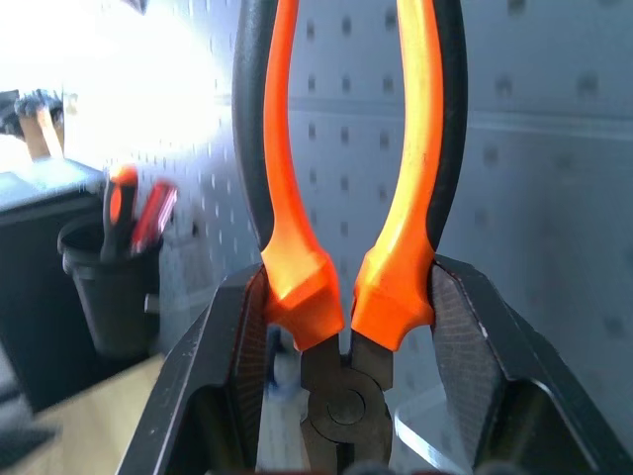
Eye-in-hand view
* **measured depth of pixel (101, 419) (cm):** 50
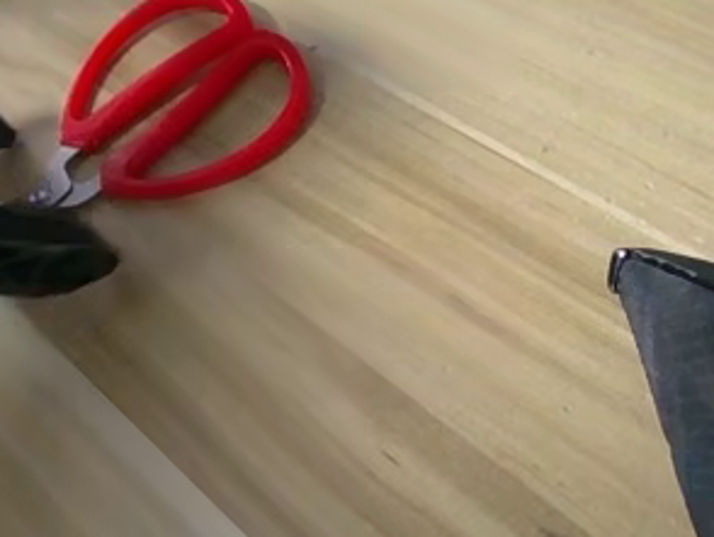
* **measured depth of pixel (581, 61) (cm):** 32
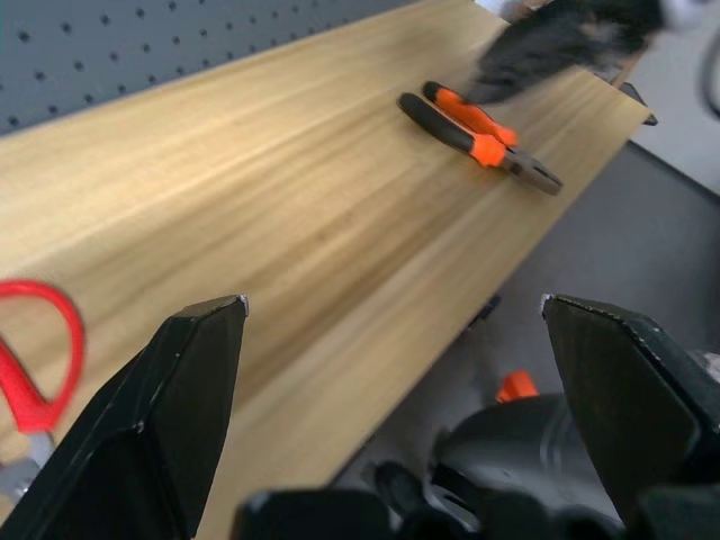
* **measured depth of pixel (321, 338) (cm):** 25
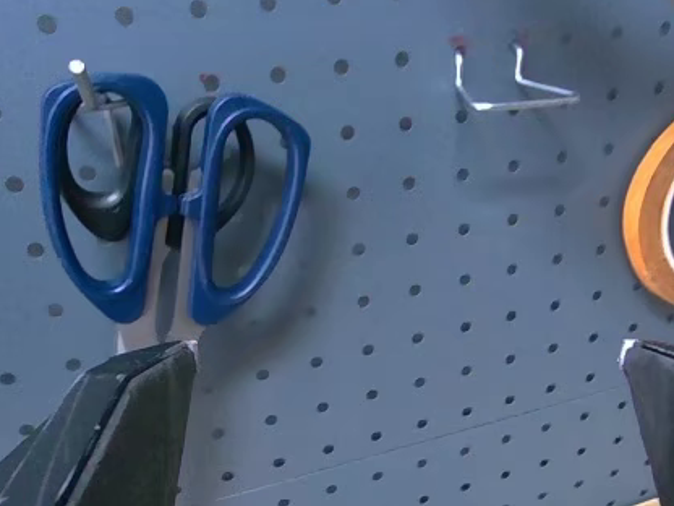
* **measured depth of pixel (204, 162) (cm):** 21
